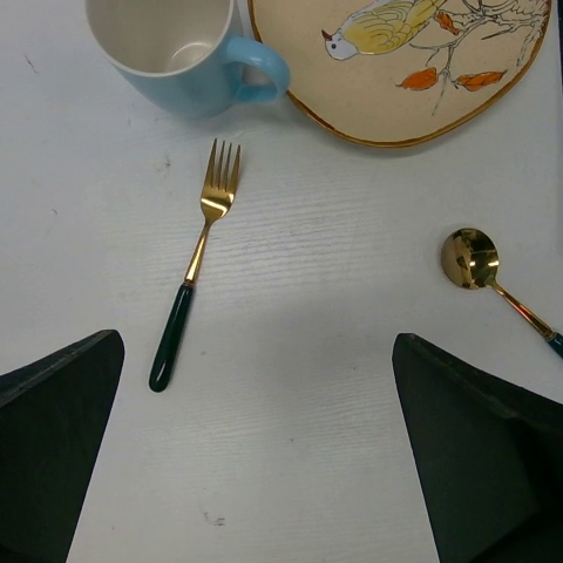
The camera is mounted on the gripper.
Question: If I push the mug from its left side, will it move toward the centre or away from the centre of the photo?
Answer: Toward the centre

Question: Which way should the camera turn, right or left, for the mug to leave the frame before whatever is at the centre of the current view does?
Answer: Right

